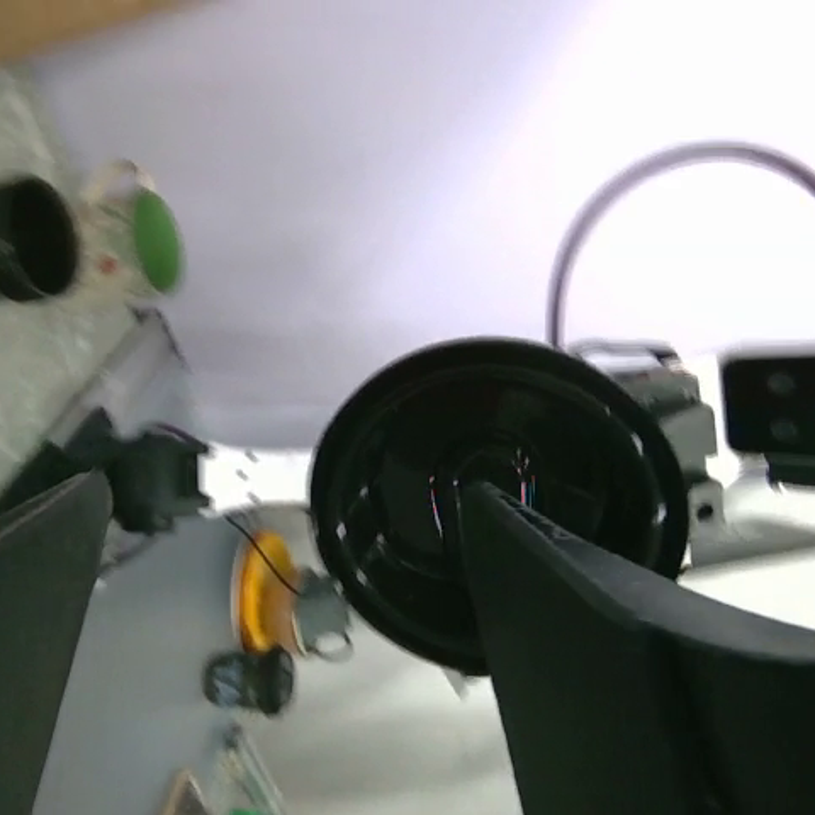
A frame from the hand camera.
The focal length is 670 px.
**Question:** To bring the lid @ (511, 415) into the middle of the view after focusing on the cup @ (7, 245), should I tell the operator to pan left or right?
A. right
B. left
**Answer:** A. right

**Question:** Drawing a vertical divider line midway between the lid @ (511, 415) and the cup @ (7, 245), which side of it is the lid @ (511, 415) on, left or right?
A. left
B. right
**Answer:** B. right

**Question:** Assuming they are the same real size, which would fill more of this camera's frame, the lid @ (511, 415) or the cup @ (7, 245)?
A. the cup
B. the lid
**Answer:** B. the lid

